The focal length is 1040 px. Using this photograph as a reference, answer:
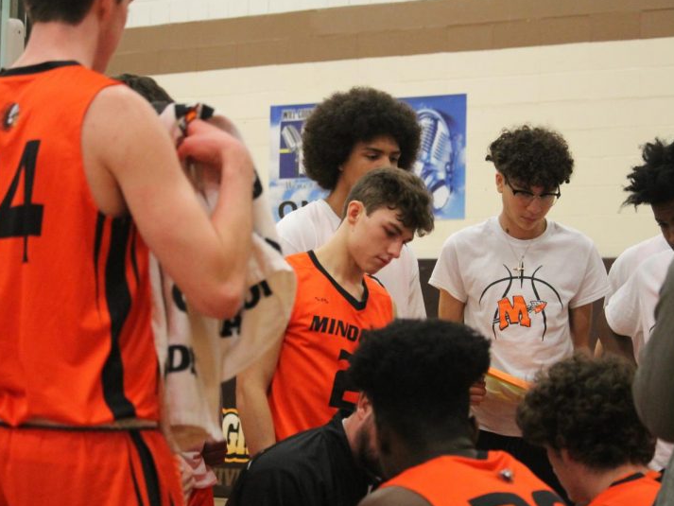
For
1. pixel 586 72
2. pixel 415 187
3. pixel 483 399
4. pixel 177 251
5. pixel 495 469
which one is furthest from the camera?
pixel 586 72

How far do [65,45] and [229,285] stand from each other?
542 mm

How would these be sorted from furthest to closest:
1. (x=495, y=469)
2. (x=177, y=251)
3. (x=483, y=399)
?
(x=483, y=399) → (x=495, y=469) → (x=177, y=251)

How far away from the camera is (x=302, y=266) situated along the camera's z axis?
11.5 ft

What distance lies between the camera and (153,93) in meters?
3.10

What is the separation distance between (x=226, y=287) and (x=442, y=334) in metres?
0.57

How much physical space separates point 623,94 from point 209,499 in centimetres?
461

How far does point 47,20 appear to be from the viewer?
189 cm

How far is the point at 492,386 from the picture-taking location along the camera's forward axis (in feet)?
13.2

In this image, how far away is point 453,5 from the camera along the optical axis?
7.77 meters

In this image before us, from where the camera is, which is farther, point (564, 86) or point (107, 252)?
point (564, 86)

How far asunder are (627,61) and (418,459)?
5.81m

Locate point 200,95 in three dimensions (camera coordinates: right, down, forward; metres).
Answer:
(-1.11, -1.27, 8.42)

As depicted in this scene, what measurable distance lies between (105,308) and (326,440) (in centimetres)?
120

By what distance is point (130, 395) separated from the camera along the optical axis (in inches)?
70.4

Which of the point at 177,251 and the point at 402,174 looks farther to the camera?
the point at 402,174

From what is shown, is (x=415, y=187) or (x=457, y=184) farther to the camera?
(x=457, y=184)

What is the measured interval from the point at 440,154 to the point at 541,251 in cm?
342

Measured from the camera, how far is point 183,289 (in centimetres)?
176

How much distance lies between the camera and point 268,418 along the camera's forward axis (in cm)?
330

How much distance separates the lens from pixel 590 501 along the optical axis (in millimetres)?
2765

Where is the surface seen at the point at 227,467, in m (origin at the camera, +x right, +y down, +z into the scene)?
(-0.83, 1.63, 7.85)

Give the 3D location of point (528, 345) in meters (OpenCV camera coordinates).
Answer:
(0.78, 0.38, 4.24)
